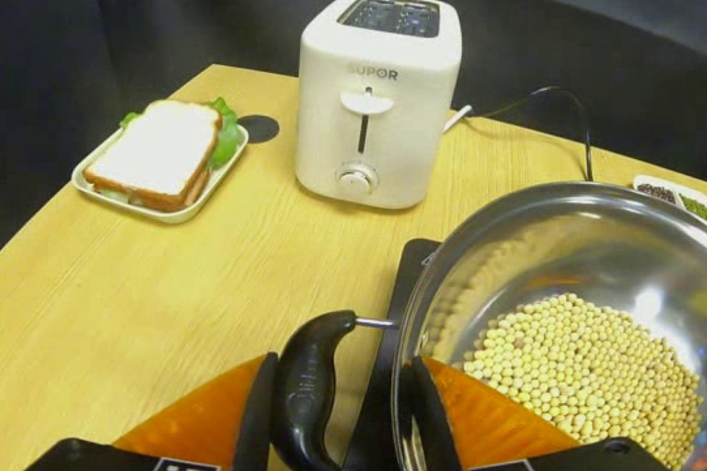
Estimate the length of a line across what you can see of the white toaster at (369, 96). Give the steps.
True span ~ 10.9 cm
Endpoints: (299, 86), (447, 109)
Span in pixels = sqrt((447 - 299)**2 + (109 - 86)**2) = 150 px
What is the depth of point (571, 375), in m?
0.18
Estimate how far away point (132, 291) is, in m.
0.25
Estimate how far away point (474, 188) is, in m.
0.40
